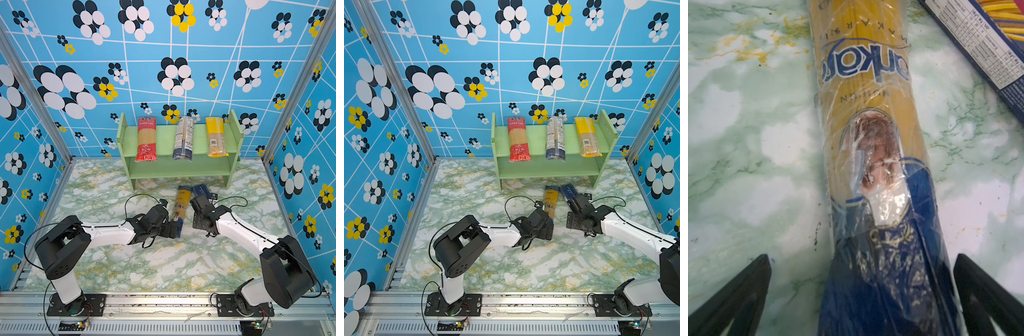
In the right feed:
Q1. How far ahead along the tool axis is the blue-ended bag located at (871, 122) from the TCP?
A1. About 3 cm along the axis.

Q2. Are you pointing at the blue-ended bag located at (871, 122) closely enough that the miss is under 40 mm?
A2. No.

